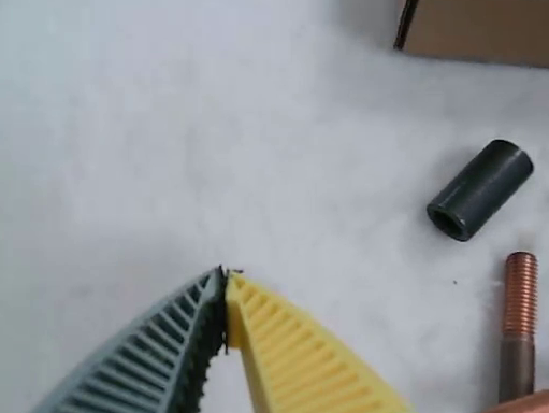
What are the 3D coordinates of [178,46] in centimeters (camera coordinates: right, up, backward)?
(-4.2, 7.1, -21.2)

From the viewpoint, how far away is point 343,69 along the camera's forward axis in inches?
7.93

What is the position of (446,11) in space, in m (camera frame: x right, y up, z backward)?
(0.059, 0.067, -0.169)

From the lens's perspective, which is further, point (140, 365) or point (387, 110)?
point (387, 110)

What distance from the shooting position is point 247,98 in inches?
7.91

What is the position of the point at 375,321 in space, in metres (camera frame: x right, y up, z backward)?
(0.034, -0.039, -0.169)

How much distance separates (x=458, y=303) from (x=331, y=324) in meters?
0.04

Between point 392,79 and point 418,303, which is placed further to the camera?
point 392,79

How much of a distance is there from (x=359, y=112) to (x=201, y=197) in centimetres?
7.1

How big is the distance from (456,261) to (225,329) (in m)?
0.09

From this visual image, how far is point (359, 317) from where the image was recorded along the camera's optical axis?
0.557 ft

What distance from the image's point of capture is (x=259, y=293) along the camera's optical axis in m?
0.12

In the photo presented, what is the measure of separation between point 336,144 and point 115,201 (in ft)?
0.30

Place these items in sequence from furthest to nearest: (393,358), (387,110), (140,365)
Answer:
(387,110), (393,358), (140,365)

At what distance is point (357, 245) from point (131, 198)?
90 millimetres

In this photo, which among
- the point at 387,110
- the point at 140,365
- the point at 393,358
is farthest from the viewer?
the point at 387,110

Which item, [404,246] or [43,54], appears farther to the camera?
[43,54]

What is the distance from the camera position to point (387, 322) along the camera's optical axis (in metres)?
0.17

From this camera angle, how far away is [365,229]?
0.589 feet

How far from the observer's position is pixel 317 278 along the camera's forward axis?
175 millimetres

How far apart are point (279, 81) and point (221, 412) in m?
0.13

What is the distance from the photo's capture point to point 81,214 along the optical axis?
0.625 ft

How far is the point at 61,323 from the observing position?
0.580ft
